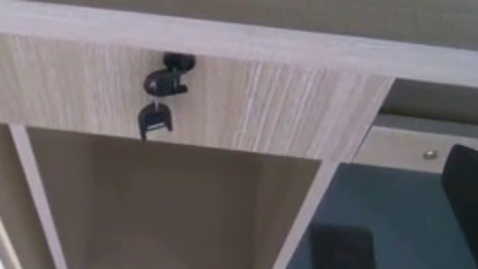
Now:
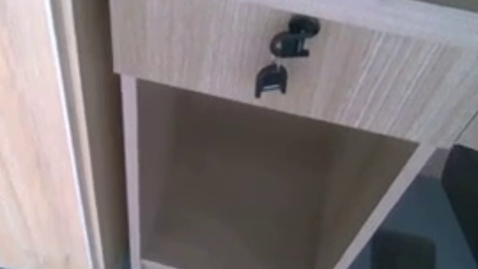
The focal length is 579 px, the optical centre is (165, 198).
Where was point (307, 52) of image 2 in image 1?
[185, 87]
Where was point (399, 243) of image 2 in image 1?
[335, 236]
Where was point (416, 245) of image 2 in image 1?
[353, 235]
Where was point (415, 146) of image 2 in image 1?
[318, 162]
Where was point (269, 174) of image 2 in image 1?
[198, 186]
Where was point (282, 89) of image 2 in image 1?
[168, 126]
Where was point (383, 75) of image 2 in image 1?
[270, 99]
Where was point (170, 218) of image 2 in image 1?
[102, 245]
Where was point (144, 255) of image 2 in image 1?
out of view
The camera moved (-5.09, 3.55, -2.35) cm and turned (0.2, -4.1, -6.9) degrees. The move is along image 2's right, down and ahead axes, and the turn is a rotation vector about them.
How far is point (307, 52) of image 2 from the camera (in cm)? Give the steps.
In image 1: (185, 87)
Lens distortion: small
With the camera's turn undone = (185, 87) rotated by (-0.2, 4.1, 6.9) degrees = (240, 94)
Parallax in x = 240 − 307 = -67 px
Pixels from centre = 240 − 165 = 75 px
Depth = (focal length × move right − pixels from centre × move ahead) ÷ parallax = (579 × (-5.09) − 75 × (-2.35)) ÷ (-67) = (-2947.11 − (-176.25)) ÷ (-67) = -2770.86 ÷ (-67) = 41.4 cm
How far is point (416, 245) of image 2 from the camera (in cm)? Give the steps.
In image 1: (353, 235)
Lens distortion: small
With the camera's turn undone = (353, 235) rotated by (-0.2, 4.1, 6.9) degrees = (394, 263)
Parallax in x = 394 − 416 = -22 px
Pixels from centre = 394 − 165 = 229 px
Depth = (focal length × move right − pixels from centre × move ahead) ÷ parallax = (579 × (-5.09) − 229 × (-2.35)) ÷ (-22) = (-2947.11 − (-538.15)) ÷ (-22) = -2408.96 ÷ (-22) = 109.5 cm
